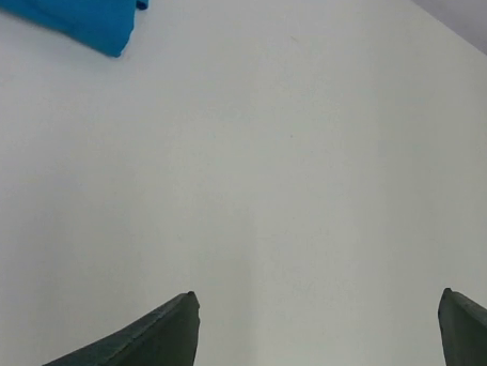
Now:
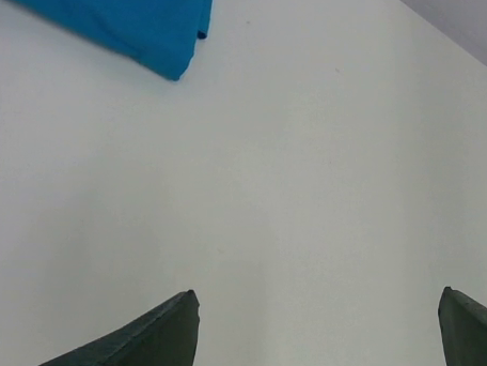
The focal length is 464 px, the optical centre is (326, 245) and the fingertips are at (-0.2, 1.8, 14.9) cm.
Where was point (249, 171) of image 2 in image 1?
[209, 151]
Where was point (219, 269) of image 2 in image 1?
[194, 257]
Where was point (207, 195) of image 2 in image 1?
[168, 178]
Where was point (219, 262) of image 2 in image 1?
[193, 250]
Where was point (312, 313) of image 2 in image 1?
[293, 299]
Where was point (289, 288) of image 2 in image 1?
[269, 274]
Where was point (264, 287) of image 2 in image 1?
[243, 274]
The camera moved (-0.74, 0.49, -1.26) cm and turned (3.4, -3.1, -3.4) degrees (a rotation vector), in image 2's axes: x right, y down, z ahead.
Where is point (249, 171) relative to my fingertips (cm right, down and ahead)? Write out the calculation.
Match in image 1: (209, 151)
Lens distortion: small
Corrected for the turn = (209, 151) rotated by (-3.4, 3.1, 3.4) degrees = (241, 174)
Disparity in x = 241 - 249 = -8 px, too small to triangulate
Estimated depth ≈ 38.1 cm
Right of the camera = (x - centre x) * depth / focal length = (249 - 326) * 38.1 / 464 = -6.3 cm
Down from the camera = (y - centre y) * depth / focal length = (171 - 245) * 38.1 / 464 = -6.1 cm
Offset = (right, down, depth) - fingertips = (-6.3, -6.1, 38.1) - (-0.2, 1.8, 14.9) = (-6.1, -7.9, 23.2) cm
Between the fingers? no
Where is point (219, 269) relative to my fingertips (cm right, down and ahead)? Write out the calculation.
Match in image 1: (194, 257)
Lens distortion: small
Corrected for the turn = (194, 257) rotated by (-3.4, 3.1, 3.4) degrees = (219, 277)
Disparity in y = 277 - 269 = 8 px, too small to triangulate
Estimated depth ≈ 34.1 cm
Right of the camera = (x - centre x) * depth / focal length = (219 - 326) * 34.1 / 464 = -7.9 cm
Down from the camera = (y - centre y) * depth / focal length = (269 - 245) * 34.1 / 464 = 1.8 cm
Offset = (right, down, depth) - fingertips = (-7.9, 1.8, 34.1) - (-0.2, 1.8, 14.9) = (-7.7, 0.0, 19.2) cm
Between the fingers? no
